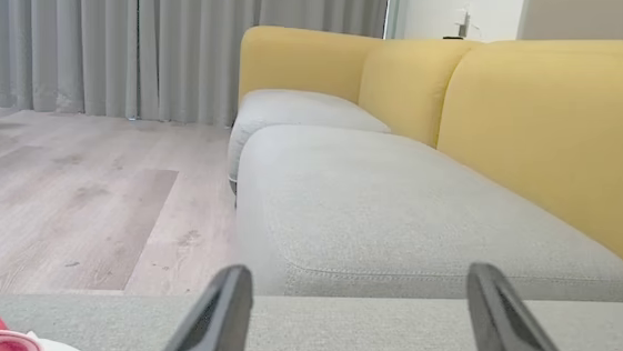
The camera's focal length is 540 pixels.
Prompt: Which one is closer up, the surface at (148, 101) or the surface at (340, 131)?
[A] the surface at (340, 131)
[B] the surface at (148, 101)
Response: A

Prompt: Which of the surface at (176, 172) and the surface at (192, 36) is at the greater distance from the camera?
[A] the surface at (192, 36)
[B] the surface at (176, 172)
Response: A

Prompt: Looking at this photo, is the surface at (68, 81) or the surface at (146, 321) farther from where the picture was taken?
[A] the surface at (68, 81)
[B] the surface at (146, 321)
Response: A

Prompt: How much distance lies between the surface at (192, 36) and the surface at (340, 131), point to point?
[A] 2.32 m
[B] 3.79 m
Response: A

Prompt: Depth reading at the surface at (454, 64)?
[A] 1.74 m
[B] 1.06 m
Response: A

